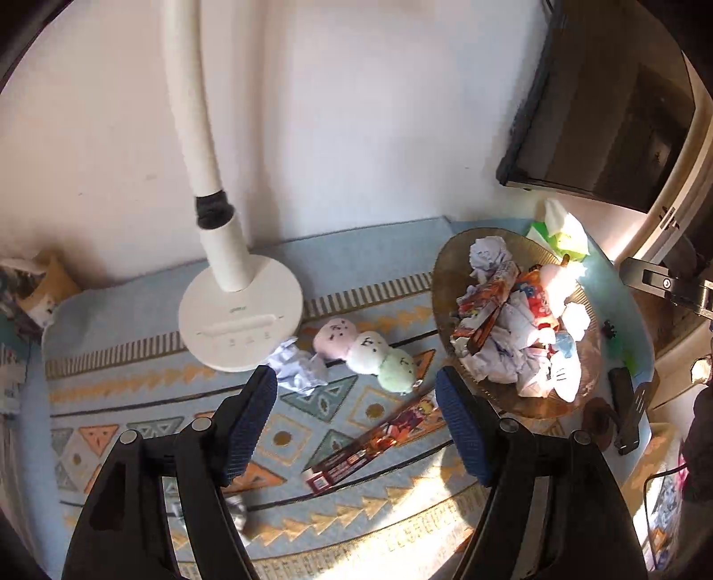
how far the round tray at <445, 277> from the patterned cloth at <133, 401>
15.9 inches
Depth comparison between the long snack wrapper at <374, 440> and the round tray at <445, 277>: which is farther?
The round tray
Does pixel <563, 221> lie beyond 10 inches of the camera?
Yes
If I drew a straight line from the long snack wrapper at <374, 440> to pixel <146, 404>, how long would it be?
10.1 inches
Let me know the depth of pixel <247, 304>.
11.8 inches
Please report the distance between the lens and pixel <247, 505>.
7.6 inches
